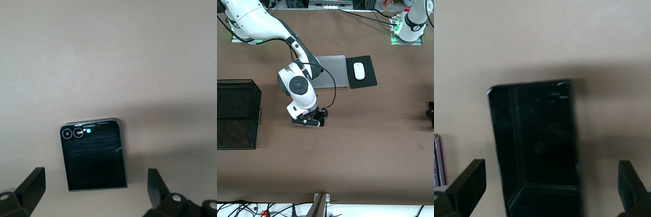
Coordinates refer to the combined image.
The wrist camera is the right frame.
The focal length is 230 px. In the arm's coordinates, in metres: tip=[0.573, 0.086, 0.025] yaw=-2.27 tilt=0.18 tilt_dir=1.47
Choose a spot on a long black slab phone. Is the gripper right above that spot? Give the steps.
Long black slab phone: pixel (536, 144)
Where the gripper would land: (557, 152)
Gap right in the picture ≈ -0.017 m
Gap up in the picture ≈ 0.005 m
Picture right, in the arm's axes = (cos(yaw), sin(yaw)) = (cos(-2.27), sin(-2.27)) = (-0.644, -0.765)
Picture up, in the arm's axes = (-sin(yaw), cos(yaw)) = (0.765, -0.644)
Move = gap right * picture right + gap up * picture up = -0.017 * (-0.644, -0.765) + 0.005 * (0.765, -0.644) = (0.015, 0.010) m
New position = tip + move = (0.573, 0.086) + (0.015, 0.010) = (0.588, 0.096) m
Length of the move = sqrt(0.015^2 + 0.010^2) = 0.018 m
Lined up (within 0.02 m)? 0.018 < 0.02, so yes
